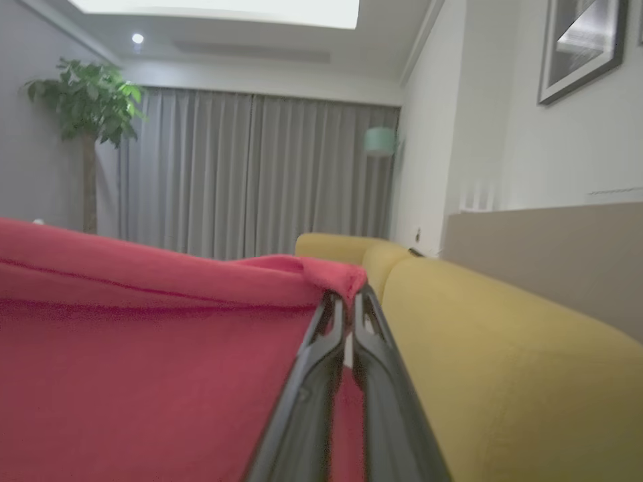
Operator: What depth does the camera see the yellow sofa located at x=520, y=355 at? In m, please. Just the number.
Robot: 0.44
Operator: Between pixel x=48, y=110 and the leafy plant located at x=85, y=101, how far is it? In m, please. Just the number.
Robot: 0.35
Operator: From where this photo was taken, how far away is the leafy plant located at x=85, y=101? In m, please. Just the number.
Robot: 2.78
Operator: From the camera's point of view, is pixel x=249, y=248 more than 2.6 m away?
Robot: yes
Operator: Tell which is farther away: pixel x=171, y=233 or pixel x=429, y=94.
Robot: pixel x=171, y=233
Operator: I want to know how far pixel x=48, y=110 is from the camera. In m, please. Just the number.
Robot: 2.83
